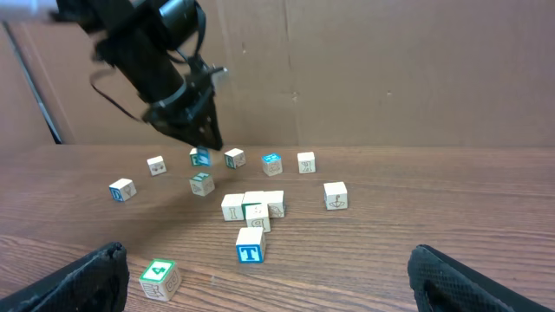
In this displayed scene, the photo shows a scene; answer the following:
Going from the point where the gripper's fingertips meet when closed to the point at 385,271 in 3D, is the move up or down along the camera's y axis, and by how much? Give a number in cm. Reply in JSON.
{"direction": "down", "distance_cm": 9.4}

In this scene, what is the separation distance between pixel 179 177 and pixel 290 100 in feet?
0.947

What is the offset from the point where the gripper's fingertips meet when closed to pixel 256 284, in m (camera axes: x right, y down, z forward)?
(-0.021, 0.110, 0.218)

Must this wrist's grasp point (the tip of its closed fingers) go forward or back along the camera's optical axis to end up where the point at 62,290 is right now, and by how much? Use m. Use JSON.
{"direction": "back", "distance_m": 0.029}

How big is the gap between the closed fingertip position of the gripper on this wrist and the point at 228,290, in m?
0.249

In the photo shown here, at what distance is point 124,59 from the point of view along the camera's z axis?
1.022 feet

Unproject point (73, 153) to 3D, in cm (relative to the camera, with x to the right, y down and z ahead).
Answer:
(-57.4, -0.3, 79.3)

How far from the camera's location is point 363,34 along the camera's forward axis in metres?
0.525

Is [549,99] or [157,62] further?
[549,99]

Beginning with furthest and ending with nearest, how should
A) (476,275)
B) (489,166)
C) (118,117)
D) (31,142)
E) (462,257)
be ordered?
1. (31,142)
2. (118,117)
3. (489,166)
4. (462,257)
5. (476,275)

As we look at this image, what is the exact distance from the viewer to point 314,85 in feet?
1.937

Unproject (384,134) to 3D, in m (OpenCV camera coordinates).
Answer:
(0.230, -0.042, 0.588)

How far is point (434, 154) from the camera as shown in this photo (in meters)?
0.535

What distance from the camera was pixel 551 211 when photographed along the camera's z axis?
36.1 cm

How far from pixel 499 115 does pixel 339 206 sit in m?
0.361

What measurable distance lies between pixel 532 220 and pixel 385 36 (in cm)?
36.3

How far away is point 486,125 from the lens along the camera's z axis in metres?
0.523

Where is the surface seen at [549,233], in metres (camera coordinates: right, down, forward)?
(0.323, 0.092, 0.328)

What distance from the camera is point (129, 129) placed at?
0.836 metres

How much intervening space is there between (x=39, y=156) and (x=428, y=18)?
103.2 cm

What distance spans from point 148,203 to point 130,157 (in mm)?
272

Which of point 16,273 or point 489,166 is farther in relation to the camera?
point 489,166

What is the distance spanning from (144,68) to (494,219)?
0.472 m

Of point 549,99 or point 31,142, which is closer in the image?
point 549,99

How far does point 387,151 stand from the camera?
57.1 centimetres

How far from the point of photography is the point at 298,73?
0.590m

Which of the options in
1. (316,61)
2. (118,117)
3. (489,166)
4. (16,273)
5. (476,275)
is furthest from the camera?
(118,117)
